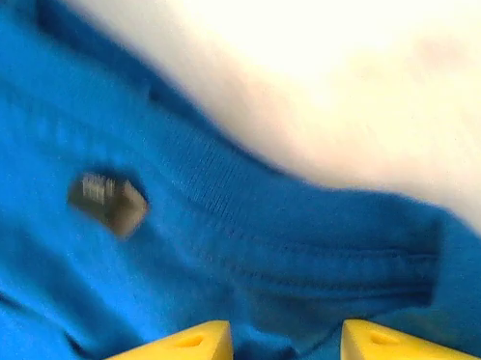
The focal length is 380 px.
Should the gripper go up or down in the onboard camera view so it's aimed squarely at the t-shirt seen at (265,244)?
Answer: Up
Forward distance along the gripper's axis, fingertips to the t-shirt seen at (265,244)?
Answer: About 1.0cm
For this image, determine the depth of the small greyish tag seen at (107,204).
Answer: About 10.5cm
The small greyish tag seen at (107,204) sideways from the fingers: how far?
Answer: Left: 4.9cm
gripper cam: up or down to line up with the small greyish tag seen at (107,204)?
Answer: Up
